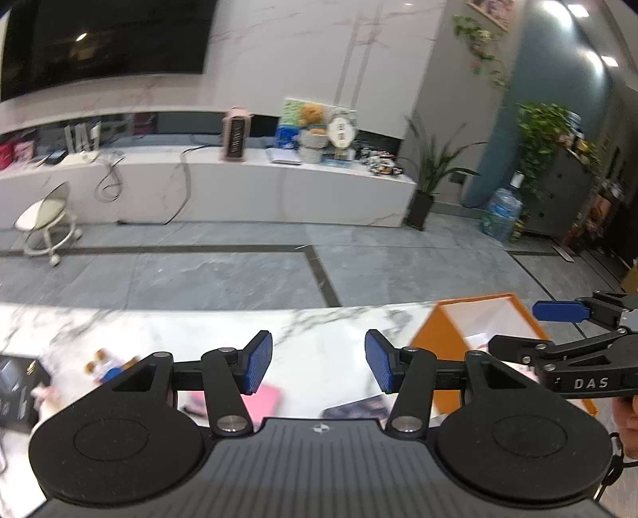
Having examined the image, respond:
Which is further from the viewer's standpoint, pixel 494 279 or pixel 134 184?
pixel 494 279

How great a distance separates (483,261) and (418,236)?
47.4 centimetres

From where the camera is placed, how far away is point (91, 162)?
990mm

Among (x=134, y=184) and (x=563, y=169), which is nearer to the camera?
(x=134, y=184)

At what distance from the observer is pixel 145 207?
1.202 m

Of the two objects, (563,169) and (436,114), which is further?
(563,169)

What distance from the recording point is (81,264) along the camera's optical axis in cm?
93.4

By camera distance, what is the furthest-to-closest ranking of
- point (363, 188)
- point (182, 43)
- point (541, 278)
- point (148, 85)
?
point (541, 278), point (363, 188), point (148, 85), point (182, 43)

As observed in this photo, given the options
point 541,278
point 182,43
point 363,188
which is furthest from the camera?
point 541,278

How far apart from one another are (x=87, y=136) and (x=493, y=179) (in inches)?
109.86

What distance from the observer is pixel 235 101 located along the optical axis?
126.9cm

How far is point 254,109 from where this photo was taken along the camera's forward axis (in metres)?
1.325

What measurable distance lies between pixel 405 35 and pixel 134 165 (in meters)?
1.534

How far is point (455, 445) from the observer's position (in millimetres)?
50

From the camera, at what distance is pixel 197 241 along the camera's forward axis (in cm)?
123.0

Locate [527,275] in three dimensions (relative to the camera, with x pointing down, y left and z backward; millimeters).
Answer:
(53, -1458, -1752)

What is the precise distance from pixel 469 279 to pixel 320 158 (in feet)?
3.385

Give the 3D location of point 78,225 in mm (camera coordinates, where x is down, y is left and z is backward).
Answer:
(-207, 1196, -1102)

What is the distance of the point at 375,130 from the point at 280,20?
831 mm

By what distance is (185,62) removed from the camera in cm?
98.3

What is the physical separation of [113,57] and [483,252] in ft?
7.935

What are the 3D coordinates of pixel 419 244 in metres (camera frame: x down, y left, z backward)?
(-0.132, -0.571, -1.671)

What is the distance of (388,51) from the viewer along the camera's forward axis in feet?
4.209
